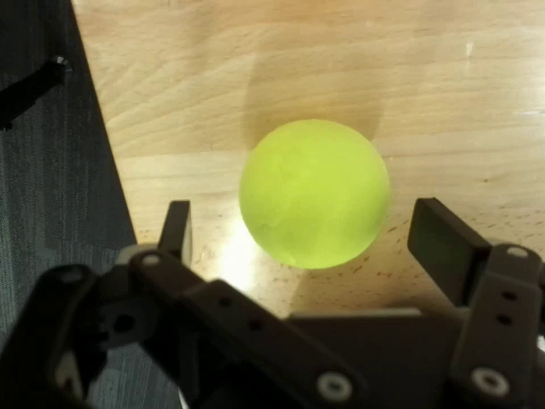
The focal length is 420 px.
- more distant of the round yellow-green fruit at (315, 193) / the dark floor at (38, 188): The dark floor
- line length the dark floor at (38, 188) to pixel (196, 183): 108.5 centimetres
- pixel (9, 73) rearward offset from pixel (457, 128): 76.7 centimetres
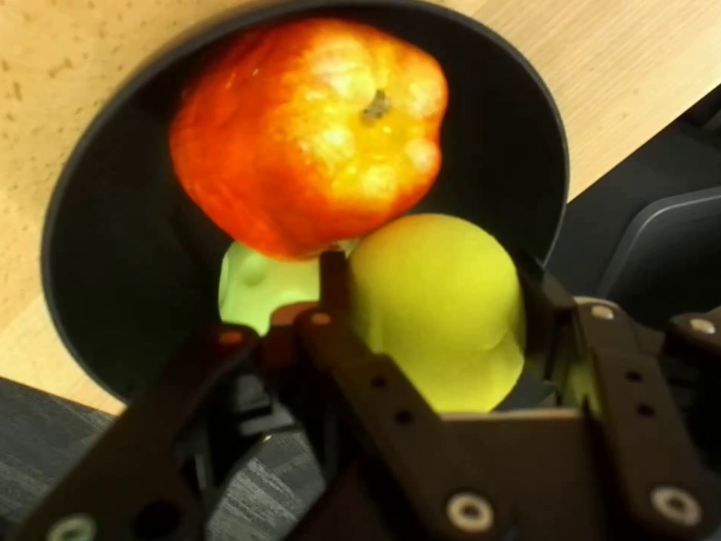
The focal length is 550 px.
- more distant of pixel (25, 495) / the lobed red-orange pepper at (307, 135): Pixel (25, 495)
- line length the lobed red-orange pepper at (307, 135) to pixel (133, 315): 11.2 centimetres
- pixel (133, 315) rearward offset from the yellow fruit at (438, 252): 6.5 centimetres
